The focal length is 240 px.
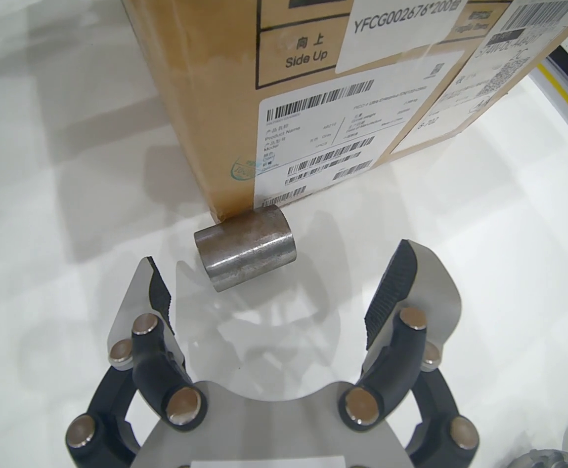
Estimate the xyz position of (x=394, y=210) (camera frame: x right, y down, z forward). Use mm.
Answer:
(88, -17, 190)

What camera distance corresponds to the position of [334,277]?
17.0cm

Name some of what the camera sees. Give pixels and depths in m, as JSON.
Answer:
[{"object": "short grey metal cylinder", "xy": [245, 254], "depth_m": 0.136}]

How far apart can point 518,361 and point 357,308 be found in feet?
0.427

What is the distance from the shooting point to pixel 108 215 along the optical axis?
16.8 cm

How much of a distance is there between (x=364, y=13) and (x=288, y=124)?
4.0 centimetres

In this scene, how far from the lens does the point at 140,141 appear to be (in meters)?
0.186

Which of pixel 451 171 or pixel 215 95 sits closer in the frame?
pixel 215 95

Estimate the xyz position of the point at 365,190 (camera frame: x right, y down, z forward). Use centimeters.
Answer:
(6.6, -3.3, 19.1)

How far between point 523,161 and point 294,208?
0.237 m

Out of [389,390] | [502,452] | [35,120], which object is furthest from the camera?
[35,120]

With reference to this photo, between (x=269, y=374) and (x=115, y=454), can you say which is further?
(x=269, y=374)

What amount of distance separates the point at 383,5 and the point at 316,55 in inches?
0.86

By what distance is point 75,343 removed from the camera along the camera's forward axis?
5.66 inches

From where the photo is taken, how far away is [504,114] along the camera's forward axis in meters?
0.235

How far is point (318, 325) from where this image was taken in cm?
16.0

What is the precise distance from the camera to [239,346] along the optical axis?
0.152 meters

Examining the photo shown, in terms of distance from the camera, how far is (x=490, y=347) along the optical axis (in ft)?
0.544
